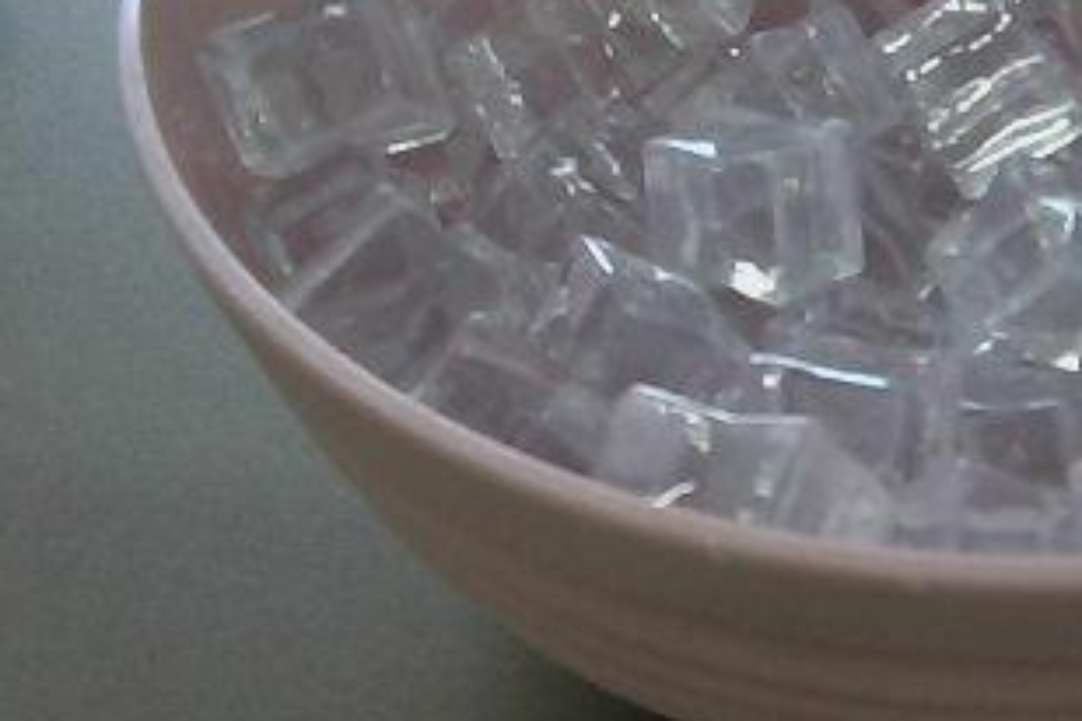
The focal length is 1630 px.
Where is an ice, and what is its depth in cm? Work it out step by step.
Pixel: (751, 194)
Edge pixels: (646, 208), (856, 208)
Size in pixels = 856 - 646 = 210 px
Real size ≈ 2.9 cm
Depth = focal length · real size / size in pixels = 1630 · 2.9 / 210 = 22.5 cm
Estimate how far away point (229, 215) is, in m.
0.194
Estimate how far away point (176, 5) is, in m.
0.201
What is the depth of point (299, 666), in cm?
24.3
